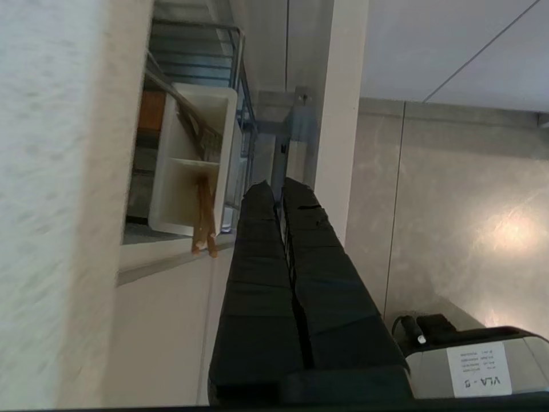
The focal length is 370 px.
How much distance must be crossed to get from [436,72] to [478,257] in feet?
1.523

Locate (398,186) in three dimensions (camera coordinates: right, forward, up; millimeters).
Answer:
(296, 927, 47)

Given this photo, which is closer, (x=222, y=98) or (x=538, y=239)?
(x=222, y=98)

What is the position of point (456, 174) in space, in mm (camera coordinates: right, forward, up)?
(432, 923, 75)

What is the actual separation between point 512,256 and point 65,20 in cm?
102.6

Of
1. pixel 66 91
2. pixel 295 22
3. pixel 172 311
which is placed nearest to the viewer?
pixel 66 91

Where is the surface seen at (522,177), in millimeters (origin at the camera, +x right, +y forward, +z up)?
(586, 925, 66)

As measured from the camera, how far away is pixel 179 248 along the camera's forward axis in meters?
0.413

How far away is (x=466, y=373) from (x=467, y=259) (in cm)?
30.7

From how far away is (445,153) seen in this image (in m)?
0.925

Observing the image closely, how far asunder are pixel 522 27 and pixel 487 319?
25.85 inches

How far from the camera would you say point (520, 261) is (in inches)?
36.25

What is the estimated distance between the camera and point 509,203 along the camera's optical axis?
3.024ft

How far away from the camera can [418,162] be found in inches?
36.45

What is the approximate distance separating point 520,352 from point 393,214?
14.54 inches

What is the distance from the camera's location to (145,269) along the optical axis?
12.25 inches

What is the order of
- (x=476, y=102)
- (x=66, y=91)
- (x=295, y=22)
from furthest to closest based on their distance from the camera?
1. (x=476, y=102)
2. (x=295, y=22)
3. (x=66, y=91)

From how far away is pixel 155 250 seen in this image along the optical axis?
342 mm

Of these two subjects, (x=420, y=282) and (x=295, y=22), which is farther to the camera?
(x=420, y=282)

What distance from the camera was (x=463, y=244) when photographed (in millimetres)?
916

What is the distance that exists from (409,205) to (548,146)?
1.170 ft

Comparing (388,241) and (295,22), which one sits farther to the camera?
(388,241)

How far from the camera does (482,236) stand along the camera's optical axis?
918mm
